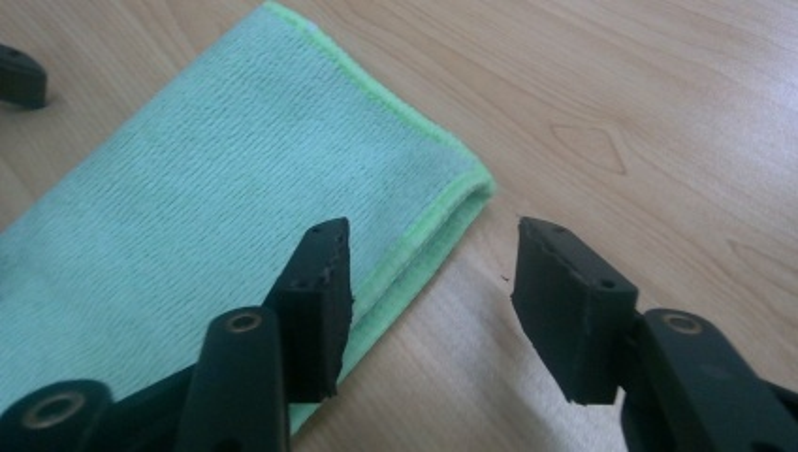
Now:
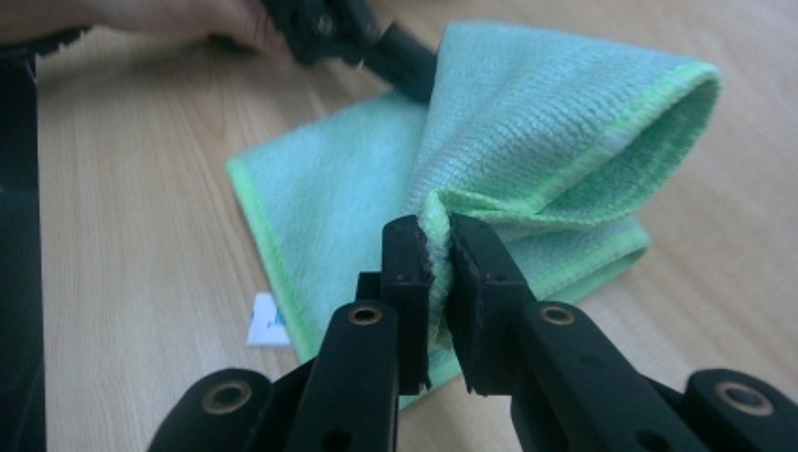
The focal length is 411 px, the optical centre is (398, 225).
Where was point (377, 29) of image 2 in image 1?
moved
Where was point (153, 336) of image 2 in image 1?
out of view
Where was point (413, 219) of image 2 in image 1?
moved
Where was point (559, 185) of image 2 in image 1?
moved
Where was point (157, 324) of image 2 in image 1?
out of view
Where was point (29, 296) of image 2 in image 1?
out of view
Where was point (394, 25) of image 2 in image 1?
moved
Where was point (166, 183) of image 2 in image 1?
out of view
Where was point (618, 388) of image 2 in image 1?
on the gripper
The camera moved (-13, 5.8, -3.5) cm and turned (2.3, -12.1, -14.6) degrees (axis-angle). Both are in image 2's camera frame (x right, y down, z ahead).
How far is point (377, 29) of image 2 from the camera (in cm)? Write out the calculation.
In image 1: it moved, so can't triangulate
Depth by eye ~ 16.6 cm
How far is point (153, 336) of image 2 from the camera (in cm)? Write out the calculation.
In image 1: out of view, so can't triangulate
Depth by eye ~ 16.5 cm
